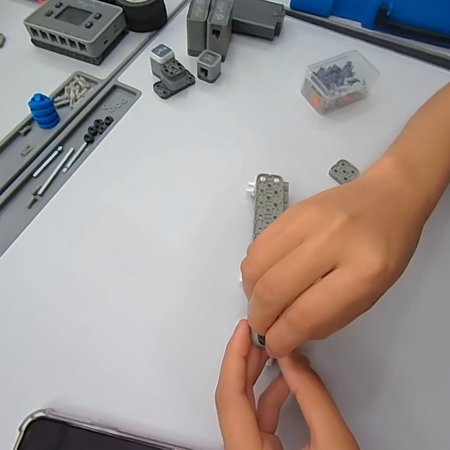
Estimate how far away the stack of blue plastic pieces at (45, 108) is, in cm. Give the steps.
Endpoints: (36, 92), (50, 128)
Physical size ≈ 4.3 cm
Size in the image = √((50 - 36)² + (128 - 92)²) = 39 px
Focal length ≈ 330 px
Distance from the camera = focal length × physical size / size in the image = 330 × 4.3 / 39 = 36.4 cm
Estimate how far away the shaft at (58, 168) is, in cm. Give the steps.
Endpoints: (73, 147), (38, 196)
Physical size ≈ 6.2 cm
Size in the image = √((73 - 38)² + (196 - 147)²) = 60 px
Distance from the camera = focal length × physical size / size in the image = 330 × 6.2 / 60 = 34.1 cm
